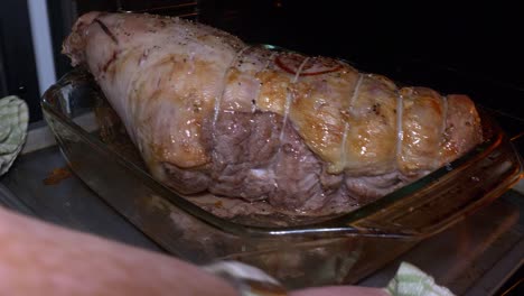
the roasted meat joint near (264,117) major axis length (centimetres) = 33.8
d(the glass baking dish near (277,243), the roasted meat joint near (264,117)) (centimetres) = 13.8
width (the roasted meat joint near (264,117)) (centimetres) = 12.7
